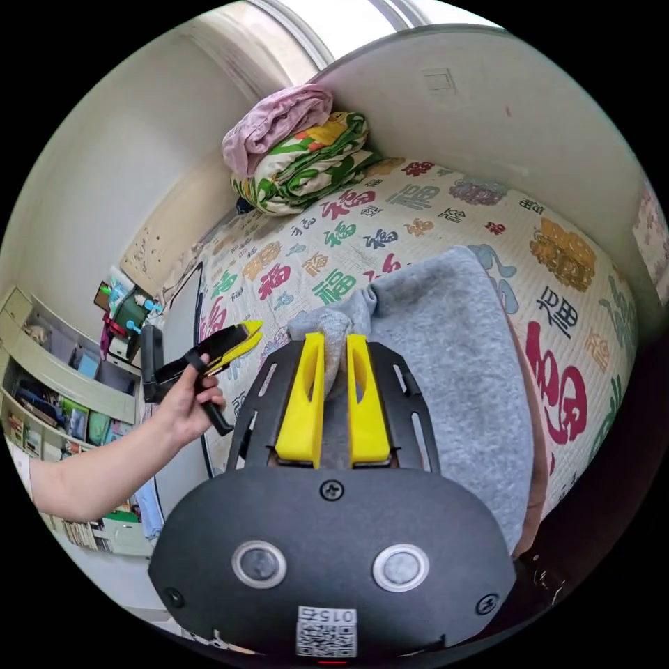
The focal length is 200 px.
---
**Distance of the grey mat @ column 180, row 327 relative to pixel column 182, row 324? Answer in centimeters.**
~2.3 cm.

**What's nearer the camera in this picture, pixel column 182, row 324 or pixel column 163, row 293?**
Pixel column 182, row 324.

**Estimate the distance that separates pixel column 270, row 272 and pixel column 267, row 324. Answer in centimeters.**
~25.1 cm.

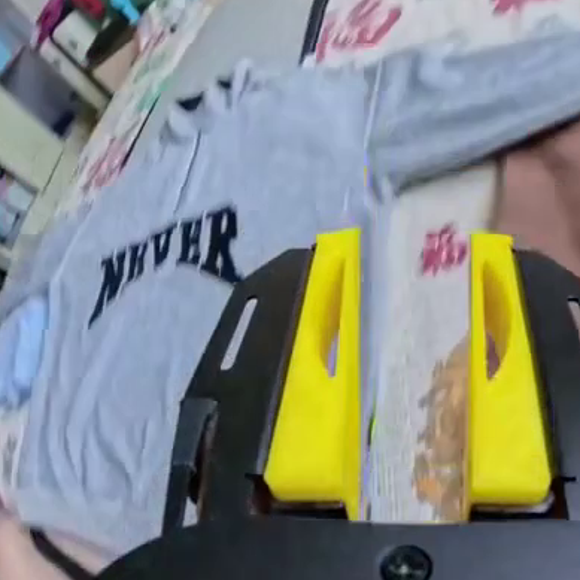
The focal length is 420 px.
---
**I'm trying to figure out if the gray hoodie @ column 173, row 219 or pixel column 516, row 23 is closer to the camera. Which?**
Pixel column 516, row 23.

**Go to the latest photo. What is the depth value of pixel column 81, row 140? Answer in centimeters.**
~303.9 cm.

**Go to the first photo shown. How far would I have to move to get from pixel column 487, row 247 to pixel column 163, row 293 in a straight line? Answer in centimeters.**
~223.3 cm.

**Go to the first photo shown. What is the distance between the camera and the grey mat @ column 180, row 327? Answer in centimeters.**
~89.3 cm.

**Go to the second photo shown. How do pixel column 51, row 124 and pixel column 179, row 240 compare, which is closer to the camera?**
Pixel column 179, row 240.

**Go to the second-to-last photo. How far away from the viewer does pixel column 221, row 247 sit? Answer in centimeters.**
~117.7 cm.

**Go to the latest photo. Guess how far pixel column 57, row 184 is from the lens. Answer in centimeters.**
~287.2 cm.

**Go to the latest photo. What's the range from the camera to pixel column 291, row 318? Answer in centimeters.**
~9.4 cm.

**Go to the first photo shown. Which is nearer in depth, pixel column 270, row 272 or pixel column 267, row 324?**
Pixel column 267, row 324.

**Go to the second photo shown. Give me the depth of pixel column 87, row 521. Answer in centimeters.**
~51.5 cm.

